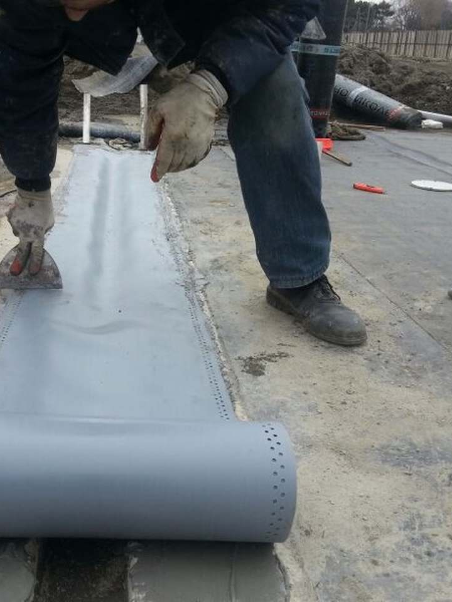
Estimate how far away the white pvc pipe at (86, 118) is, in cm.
450.0
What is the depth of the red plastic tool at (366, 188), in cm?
345.1
